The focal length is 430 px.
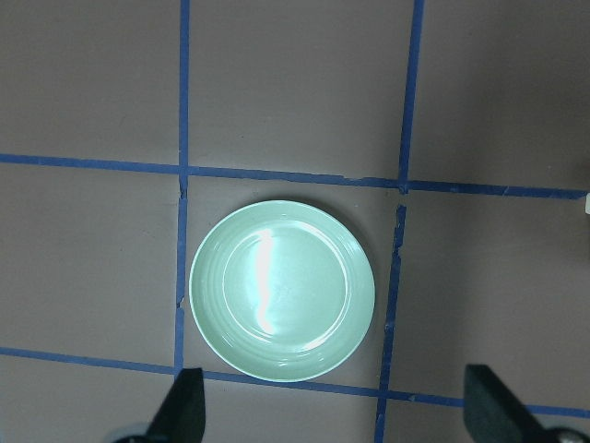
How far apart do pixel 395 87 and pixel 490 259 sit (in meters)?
0.212

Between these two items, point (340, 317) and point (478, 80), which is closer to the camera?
point (478, 80)

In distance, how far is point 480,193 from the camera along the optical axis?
1.484 ft

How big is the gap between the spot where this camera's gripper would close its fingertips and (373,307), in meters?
0.315

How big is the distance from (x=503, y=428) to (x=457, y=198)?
14.31 inches

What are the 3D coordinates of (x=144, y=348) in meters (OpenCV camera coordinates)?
(-0.188, 0.155, 0.518)

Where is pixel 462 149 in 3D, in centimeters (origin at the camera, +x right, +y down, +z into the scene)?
(17.1, -7.5, 44.8)

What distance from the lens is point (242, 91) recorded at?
461 millimetres

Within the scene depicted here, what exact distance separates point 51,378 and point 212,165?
34.5cm

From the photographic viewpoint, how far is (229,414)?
1.706ft

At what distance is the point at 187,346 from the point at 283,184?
0.228 meters

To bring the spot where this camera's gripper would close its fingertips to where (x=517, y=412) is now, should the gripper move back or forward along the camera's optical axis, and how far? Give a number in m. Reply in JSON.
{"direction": "back", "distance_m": 0.044}

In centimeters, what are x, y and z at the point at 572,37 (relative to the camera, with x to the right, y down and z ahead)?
(27.1, -18.2, 42.1)

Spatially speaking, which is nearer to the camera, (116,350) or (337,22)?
(337,22)

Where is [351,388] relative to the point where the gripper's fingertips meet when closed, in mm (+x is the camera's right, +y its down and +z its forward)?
(50, 137, 339)

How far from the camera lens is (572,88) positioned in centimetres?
42.8

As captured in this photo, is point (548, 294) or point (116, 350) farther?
point (116, 350)

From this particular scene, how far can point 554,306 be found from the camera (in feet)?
1.517

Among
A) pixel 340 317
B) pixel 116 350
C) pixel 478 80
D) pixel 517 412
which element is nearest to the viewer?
pixel 517 412

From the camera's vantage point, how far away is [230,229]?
0.475 meters

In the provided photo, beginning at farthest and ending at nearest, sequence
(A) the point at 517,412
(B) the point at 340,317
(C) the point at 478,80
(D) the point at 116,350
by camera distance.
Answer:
(D) the point at 116,350 > (B) the point at 340,317 > (C) the point at 478,80 > (A) the point at 517,412

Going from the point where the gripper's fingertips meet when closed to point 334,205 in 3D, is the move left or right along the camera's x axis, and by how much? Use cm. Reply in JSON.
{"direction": "right", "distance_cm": 2.7}

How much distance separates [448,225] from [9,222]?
0.512 meters

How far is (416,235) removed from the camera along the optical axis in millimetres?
466

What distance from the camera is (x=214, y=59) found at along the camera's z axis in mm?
459

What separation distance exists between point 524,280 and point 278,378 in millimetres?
292

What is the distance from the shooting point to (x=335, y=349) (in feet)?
1.577
